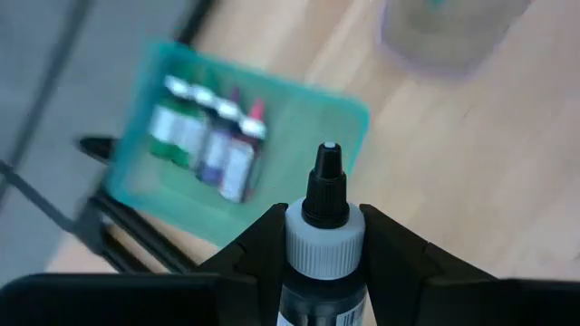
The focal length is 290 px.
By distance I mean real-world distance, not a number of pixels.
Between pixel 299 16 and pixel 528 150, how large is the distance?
0.928 feet

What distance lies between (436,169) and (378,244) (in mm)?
268

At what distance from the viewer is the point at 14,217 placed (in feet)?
5.319

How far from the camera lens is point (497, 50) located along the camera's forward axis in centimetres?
29.4

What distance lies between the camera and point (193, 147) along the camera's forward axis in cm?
35.0

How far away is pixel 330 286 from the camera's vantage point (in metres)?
0.087

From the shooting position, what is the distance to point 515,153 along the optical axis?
29.5cm

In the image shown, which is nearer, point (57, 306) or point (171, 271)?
point (57, 306)

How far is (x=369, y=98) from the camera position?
326 mm

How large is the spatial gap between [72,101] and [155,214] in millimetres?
1476

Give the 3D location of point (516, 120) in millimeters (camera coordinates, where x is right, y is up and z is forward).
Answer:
(226, 46, 294)

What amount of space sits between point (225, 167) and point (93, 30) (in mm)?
1553

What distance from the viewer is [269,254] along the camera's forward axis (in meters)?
0.069

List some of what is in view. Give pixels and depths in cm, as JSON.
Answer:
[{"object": "small dark bottle", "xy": [323, 237], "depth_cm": 8.4}, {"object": "tray", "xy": [312, 103], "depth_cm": 34.1}]

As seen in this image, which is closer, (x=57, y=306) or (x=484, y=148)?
(x=57, y=306)

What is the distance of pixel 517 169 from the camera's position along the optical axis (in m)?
0.295

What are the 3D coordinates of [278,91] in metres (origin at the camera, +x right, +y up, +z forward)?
(-0.017, 0.089, 0.349)

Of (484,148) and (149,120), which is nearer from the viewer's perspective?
(484,148)
